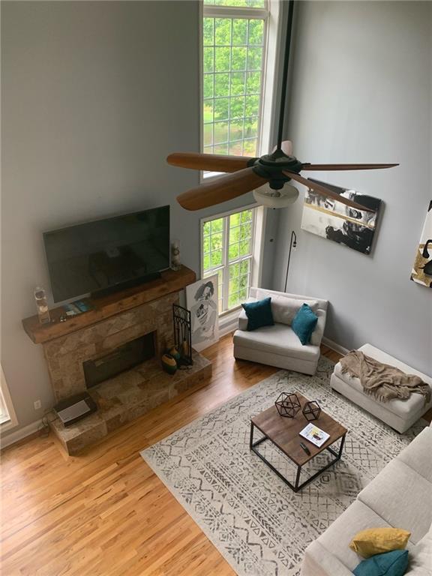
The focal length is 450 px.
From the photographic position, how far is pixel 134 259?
5.00 meters

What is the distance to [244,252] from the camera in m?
6.68

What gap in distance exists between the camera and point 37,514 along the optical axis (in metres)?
4.28

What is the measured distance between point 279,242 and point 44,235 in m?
3.64

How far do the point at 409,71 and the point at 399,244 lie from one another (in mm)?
1814

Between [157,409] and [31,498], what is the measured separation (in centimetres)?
160

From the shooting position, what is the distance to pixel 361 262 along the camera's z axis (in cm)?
566

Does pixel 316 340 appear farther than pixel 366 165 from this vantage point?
Yes

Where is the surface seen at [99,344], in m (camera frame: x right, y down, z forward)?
(-1.32, 0.64, 5.07)

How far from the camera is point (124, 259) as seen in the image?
4.89 m

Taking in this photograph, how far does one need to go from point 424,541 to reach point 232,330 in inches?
158

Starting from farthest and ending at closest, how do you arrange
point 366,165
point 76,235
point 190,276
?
point 190,276 → point 76,235 → point 366,165

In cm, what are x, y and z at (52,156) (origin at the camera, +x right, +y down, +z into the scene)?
(-150, -121, 411)

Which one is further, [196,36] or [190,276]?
[190,276]

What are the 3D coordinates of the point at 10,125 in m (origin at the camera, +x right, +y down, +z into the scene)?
(-1.74, -1.37, 3.78)

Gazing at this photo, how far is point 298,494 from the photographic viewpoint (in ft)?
14.5

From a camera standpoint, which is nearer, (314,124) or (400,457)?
(400,457)

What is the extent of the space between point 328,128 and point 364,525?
431 cm

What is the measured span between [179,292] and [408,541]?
11.8 ft

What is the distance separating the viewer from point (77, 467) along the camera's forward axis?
4.71 m

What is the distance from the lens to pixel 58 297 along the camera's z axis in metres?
4.55

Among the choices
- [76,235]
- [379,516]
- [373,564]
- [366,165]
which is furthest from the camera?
[76,235]

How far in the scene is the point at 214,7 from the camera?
4828 millimetres
